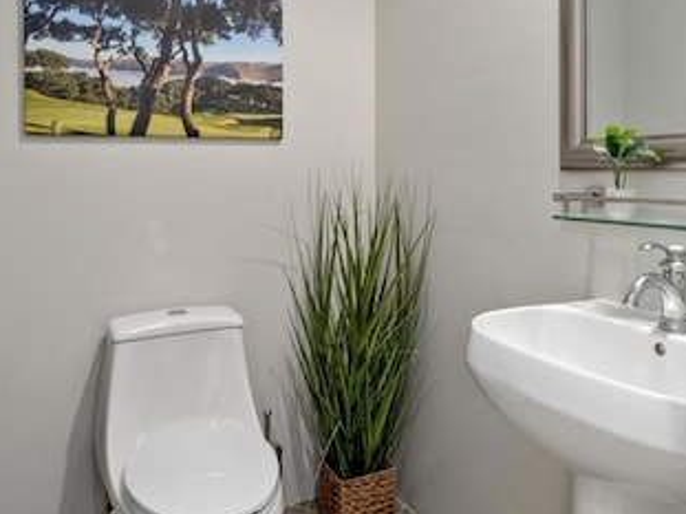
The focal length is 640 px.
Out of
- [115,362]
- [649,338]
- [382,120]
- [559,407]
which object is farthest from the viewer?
[382,120]

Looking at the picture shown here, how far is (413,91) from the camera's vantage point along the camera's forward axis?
2.10 metres

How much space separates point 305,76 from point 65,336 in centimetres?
113

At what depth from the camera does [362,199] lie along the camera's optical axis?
236 centimetres

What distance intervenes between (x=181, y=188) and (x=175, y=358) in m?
0.53

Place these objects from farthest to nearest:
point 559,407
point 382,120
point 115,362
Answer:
point 382,120 → point 115,362 → point 559,407

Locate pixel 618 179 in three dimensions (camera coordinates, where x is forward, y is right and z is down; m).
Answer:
(1.34, 0.60, -0.17)

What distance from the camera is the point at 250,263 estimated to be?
222cm

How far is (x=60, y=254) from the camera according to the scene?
6.44 ft

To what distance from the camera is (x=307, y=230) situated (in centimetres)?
229

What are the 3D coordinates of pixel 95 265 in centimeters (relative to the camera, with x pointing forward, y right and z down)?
(201, -74, 2)

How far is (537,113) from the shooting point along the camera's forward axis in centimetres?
161

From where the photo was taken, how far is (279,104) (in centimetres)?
218

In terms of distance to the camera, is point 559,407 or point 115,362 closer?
point 559,407

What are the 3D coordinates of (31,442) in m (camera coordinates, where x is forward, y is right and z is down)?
(1.98, -0.89, 0.52)

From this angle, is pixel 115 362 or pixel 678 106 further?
pixel 115 362

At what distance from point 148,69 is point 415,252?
1.04 meters

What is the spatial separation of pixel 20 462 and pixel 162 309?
553mm

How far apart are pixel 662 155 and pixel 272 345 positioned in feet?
4.74

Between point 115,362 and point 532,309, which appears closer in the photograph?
point 532,309

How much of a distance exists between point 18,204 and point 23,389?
0.53 metres

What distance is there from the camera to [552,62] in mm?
1542

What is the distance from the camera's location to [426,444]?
2193mm
